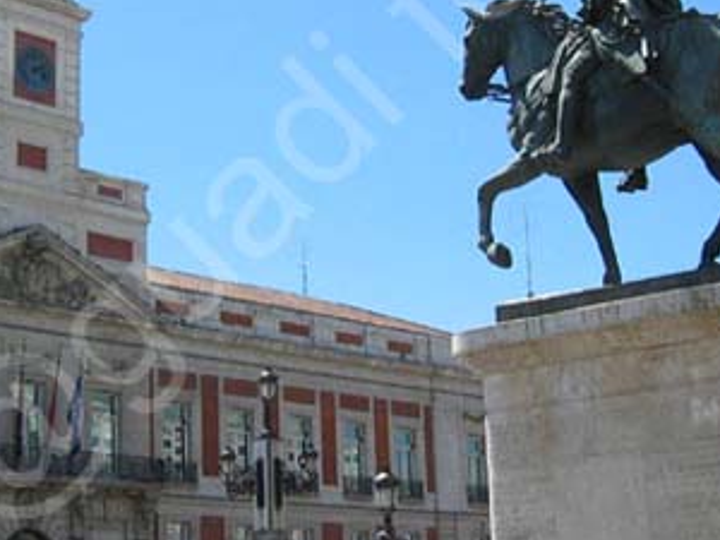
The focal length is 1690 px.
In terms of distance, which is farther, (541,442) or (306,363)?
(306,363)

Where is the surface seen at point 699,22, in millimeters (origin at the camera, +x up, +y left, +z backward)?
(1540, -2110, -10598)

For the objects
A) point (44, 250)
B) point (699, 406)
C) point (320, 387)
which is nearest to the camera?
point (699, 406)

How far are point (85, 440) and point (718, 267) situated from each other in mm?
36032

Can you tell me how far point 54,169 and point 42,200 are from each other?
3.71 ft

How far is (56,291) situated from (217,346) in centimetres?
625

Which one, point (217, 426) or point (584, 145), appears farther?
point (217, 426)

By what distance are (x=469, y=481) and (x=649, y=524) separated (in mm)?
46950

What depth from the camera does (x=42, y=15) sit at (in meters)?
46.3

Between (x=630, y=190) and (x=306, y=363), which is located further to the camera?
(x=306, y=363)

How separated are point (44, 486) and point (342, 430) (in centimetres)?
1211

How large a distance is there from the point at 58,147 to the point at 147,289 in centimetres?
469

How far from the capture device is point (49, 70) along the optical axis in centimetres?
4646

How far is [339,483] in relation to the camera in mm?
51792

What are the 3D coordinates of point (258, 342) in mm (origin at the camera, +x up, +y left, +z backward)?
(-2138, 3034, -50094)

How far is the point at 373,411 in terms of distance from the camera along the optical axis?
53.7m

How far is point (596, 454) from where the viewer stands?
10.1 m

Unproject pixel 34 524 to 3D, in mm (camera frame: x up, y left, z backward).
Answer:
(-6528, 8340, -43048)

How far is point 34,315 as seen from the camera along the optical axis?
143ft

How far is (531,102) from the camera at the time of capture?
1127 centimetres

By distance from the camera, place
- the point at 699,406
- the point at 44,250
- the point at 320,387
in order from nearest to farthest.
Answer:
the point at 699,406, the point at 44,250, the point at 320,387

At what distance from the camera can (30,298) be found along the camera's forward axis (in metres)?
43.6

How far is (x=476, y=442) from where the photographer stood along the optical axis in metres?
57.3
